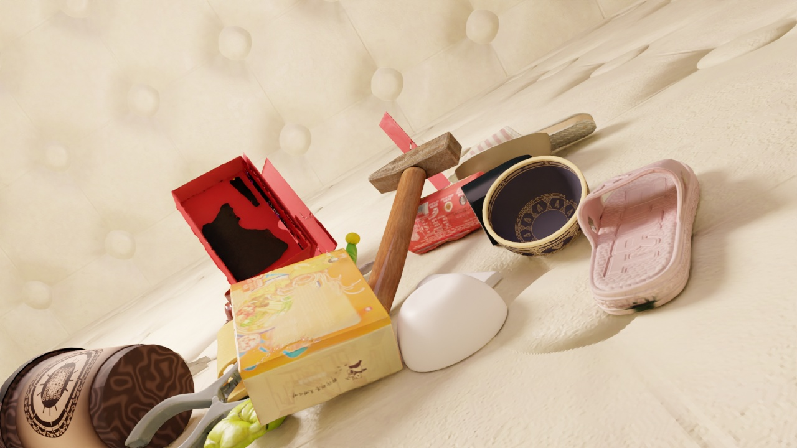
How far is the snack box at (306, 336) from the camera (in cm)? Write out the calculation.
Edge pixels: (239, 373), (390, 318)
Actual size across the line of sight ≈ 17.2 cm
Size in pixels = √((390 − 239)² + (373 − 318)²) = 161 px
Focal length ≈ 570 px
Distance = focal length × actual size / size in pixels = 570 × 17.2 / 161 = 60.9 cm
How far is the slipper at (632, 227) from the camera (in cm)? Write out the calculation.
Edge pixels: (641, 167), (641, 310)
Actual size across the line of sight ≈ 12.8 cm
Size in pixels = 310 − 167 = 143 px
Distance = focal length × actual size / size in pixels = 570 × 12.8 / 143 = 51.0 cm
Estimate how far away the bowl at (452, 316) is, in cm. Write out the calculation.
Edge pixels: (396, 321), (505, 321)
Actual size across the line of sight ≈ 10.5 cm
Size in pixels = 505 − 396 = 109 px
Distance = focal length × actual size / size in pixels = 570 × 10.5 / 109 = 54.9 cm
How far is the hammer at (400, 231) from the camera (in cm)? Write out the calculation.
Edge pixels: (450, 132), (375, 295)
Actual size across the line of sight ≈ 24.9 cm
Size in pixels = √((450 − 375)² + (295 − 132)²) = 179 px
Distance = focal length × actual size / size in pixels = 570 × 24.9 / 179 = 79.3 cm
